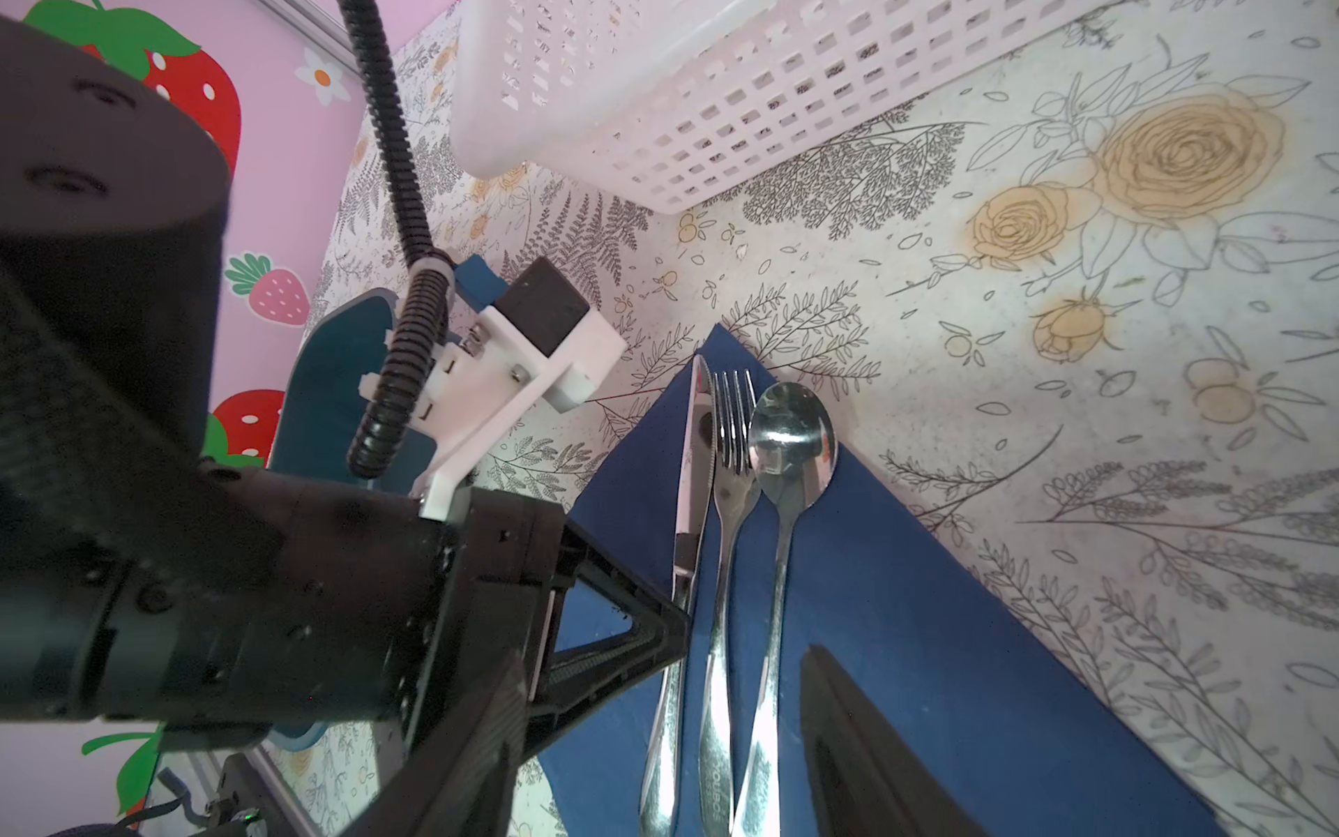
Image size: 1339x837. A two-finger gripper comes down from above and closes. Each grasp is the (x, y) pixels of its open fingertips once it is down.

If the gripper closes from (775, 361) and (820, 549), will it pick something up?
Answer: No

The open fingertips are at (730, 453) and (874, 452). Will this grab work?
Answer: Yes

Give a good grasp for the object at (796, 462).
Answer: [[732, 453], [870, 443]]

